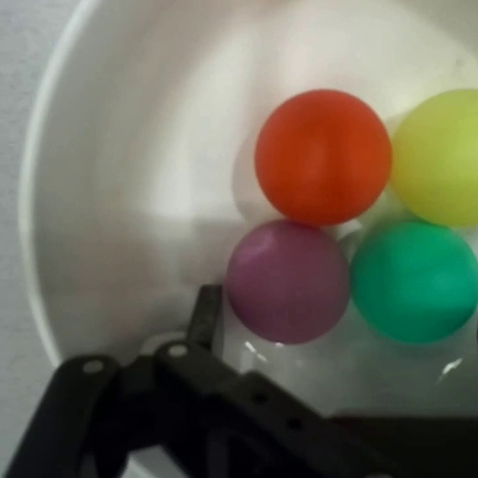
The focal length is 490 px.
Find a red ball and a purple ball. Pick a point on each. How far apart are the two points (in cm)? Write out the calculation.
Red ball: pixel (323, 158), depth ≈ 13.2 cm
Purple ball: pixel (288, 281), depth ≈ 14.9 cm
Difference in the image plane ≈ 3.6 cm
Depth difference = 14.9 − 13.2 = 1.7 cm
Distance = √(difference in the image plane² + depth difference²) = √(3.6² + 1.7²) = 4.0 cm
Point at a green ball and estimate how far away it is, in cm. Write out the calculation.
Location: (416, 281)
Edge pixels: (416, 220), (416, 343)
Apparent size = 343 − 220 = 123 px
Actual size ≈ 3.9 cm
Depth = focal length × actual size ÷ apparent size = 490 × 3.9 ÷ 123 = 15.5 cm
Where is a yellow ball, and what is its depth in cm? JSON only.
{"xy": [465, 158], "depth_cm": 13.6}
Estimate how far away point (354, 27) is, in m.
0.14
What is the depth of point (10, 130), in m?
0.17
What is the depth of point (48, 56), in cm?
16.4
